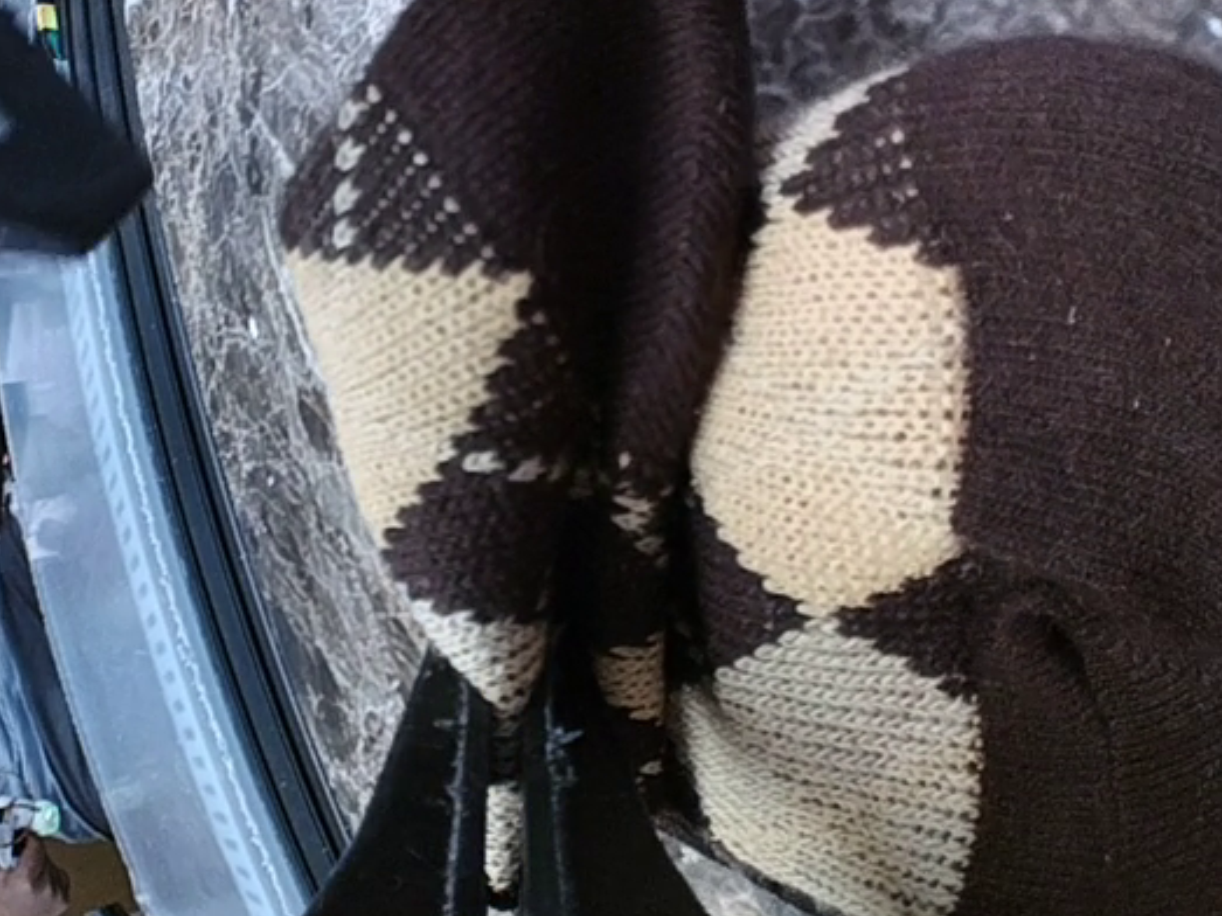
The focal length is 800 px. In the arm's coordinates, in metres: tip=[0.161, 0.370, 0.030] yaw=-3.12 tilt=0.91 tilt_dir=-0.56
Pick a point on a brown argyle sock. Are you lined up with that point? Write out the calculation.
Brown argyle sock: pixel (851, 410)
Going straight down, the gripper lands at: (563, 649)
Error right in the image ~ 0.032 m
Error up in the image ~ 0.032 m
Image right, in the arm's axes = (cos(yaw), sin(yaw)) = (cos(-3.12), sin(-3.12)) = (-1.000, -0.022)
Image up, in the arm's axes = (-sin(yaw), cos(yaw)) = (0.022, -1.000)
Move = error right * image right + error up * image up = 0.032 * (-1.000, -0.022) + 0.032 * (0.022, -1.000) = (-0.031, -0.033) m
Goal = tip + move = (0.161, 0.370) + (-0.031, -0.033) = (0.130, 0.337) m
Distance to move = sqrt((-0.031)**2 + (-0.033)**2) = 0.045 m
Lined up (within 0.02 m)? 0.045 >= 0.02, so no
